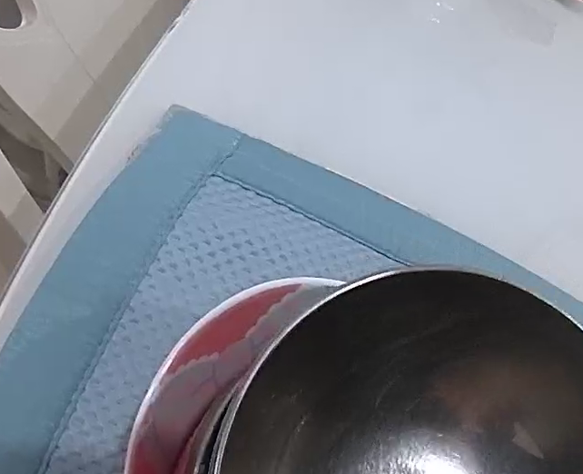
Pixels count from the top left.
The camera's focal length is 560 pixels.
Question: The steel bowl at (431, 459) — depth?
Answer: 14.7cm.

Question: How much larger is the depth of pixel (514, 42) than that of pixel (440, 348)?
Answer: 27.6cm.

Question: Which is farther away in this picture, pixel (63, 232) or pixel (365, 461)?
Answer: Pixel (63, 232).

